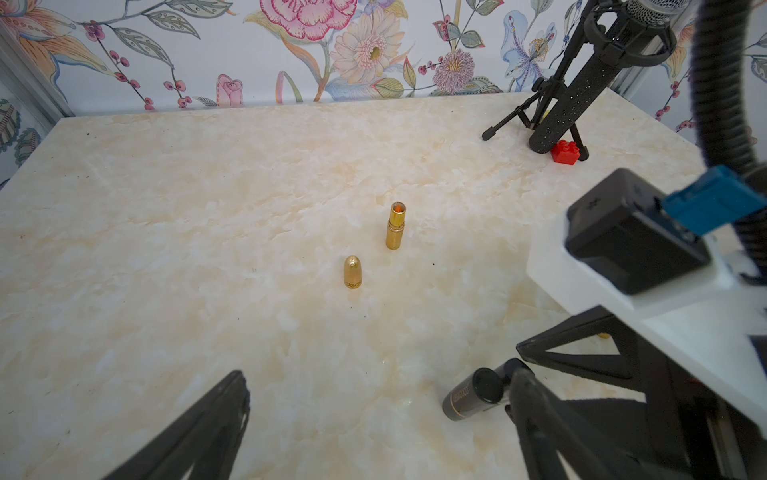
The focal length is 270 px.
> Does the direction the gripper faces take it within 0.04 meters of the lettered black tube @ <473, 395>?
No
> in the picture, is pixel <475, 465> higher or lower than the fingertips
Lower
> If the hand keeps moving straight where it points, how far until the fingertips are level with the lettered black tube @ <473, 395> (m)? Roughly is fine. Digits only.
0.04
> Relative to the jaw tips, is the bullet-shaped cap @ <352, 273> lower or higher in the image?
Higher
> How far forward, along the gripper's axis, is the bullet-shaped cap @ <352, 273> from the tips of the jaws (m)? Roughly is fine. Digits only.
0.16
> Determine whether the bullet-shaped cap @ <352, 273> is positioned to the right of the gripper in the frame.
No
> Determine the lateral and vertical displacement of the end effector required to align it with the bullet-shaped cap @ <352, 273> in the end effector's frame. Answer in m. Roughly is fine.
left 0.03, down 0.07
